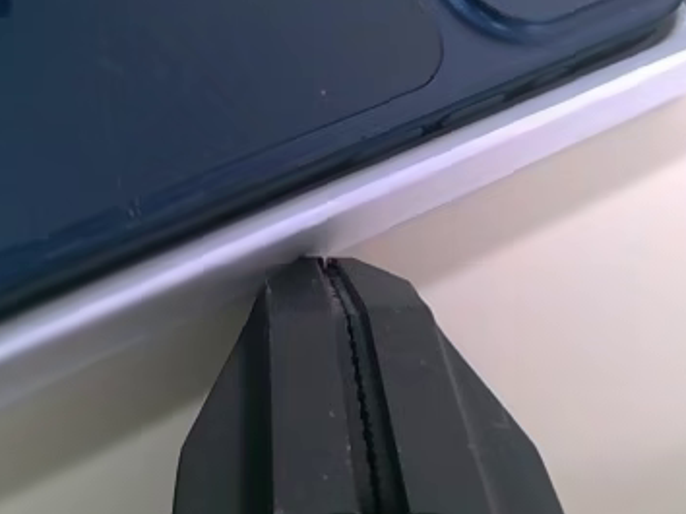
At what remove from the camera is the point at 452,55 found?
97mm

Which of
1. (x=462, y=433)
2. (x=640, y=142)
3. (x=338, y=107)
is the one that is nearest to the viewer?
(x=462, y=433)

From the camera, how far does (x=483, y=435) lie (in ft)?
0.219

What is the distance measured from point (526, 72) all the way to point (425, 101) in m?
0.015

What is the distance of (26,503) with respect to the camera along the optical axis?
3.40 inches

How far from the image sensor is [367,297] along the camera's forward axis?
77 millimetres

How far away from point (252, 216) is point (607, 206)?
6.5 cm

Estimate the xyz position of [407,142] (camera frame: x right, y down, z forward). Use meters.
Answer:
(0.008, -0.014, 0.094)

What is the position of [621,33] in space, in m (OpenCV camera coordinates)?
(0.037, -0.030, 0.106)

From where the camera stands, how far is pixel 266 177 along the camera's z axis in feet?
0.277

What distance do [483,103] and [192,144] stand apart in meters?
0.038

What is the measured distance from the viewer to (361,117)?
0.090 metres

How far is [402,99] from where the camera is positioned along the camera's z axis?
0.304ft

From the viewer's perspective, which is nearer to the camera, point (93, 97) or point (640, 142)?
point (93, 97)

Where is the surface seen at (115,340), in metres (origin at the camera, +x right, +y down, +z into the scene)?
(-0.026, 0.009, 0.085)

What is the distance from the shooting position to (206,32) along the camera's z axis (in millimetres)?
88

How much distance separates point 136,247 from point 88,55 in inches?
0.94

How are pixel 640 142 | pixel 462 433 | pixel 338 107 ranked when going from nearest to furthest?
pixel 462 433, pixel 338 107, pixel 640 142

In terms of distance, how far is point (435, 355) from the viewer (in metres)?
0.072

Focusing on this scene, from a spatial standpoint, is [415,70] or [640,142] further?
[640,142]

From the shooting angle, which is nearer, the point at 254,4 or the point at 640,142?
the point at 254,4
